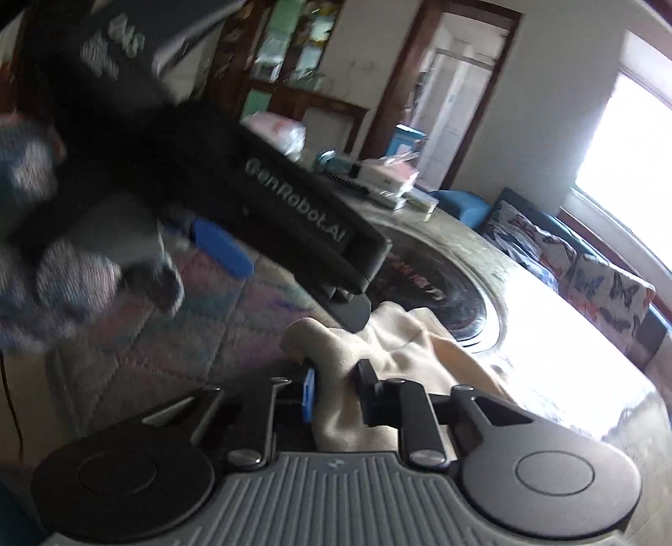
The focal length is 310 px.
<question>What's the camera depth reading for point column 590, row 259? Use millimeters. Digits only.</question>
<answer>1445</answer>
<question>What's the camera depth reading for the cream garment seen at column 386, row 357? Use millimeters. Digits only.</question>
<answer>182</answer>
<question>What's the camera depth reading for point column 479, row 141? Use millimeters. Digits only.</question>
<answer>1871</answer>
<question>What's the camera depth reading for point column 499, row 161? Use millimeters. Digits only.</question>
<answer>1824</answer>
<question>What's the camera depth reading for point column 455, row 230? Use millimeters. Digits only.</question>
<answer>566</answer>
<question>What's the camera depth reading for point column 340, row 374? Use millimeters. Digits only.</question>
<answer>144</answer>
